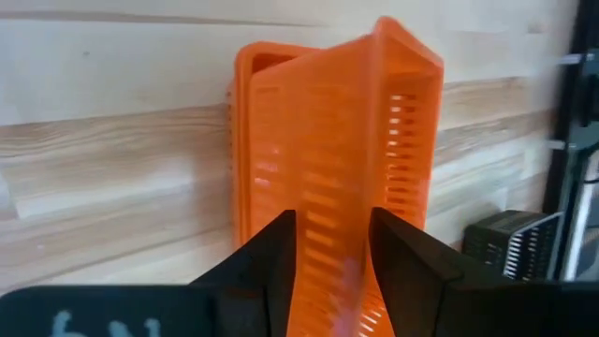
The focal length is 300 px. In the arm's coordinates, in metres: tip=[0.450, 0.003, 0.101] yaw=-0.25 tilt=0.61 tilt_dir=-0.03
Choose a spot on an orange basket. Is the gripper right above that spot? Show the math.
Orange basket: pixel (335, 110)
Going straight down, the gripper lands at: (332, 223)
Offset right in the picture ≈ 0.002 m
Offset up in the picture ≈ 0.040 m
Picture right, in the arm's axes = (cos(yaw), sin(yaw)) = (cos(-0.25), sin(-0.25)) = (0.969, -0.247)
Picture up, in the arm's axes = (-sin(yaw), cos(yaw)) = (0.247, 0.969)
Move = offset right × picture right + offset up × picture up = 0.002 × (0.969, -0.247) + 0.040 × (0.247, 0.969) = (0.012, 0.038) m
Goal = tip + move = (0.450, 0.003) + (0.012, 0.038) = (0.462, 0.041) m
Length of the move = √(0.012² + 0.038²) = 0.040 m
Lined up (within 0.02 m)? 0.040 ≥ 0.02, so no
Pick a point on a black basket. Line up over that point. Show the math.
Black basket: pixel (510, 239)
Going straight down, the gripper lands at: (332, 223)
Offset right in the picture ≈ 0.273 m
Offset up in the picture ≈ -0.095 m
Picture right, in the arm's axes = (cos(yaw), sin(yaw)) = (cos(-0.25), sin(-0.25)) = (0.969, -0.247)
Picture up, in the arm's axes = (-sin(yaw), cos(yaw)) = (0.247, 0.969)
Move = offset right × picture right + offset up × picture up = 0.273 × (0.969, -0.247) + (-0.095) × (0.247, 0.969) = (0.241, -0.159) m
Goal = tip + move = (0.450, 0.003) + (0.241, -0.159) = (0.691, -0.156) m
Length of the move = √(0.241² + (-0.159)²) = 0.289 m
Lined up already (within 0.02 m)? 0.289 ≥ 0.02, so no
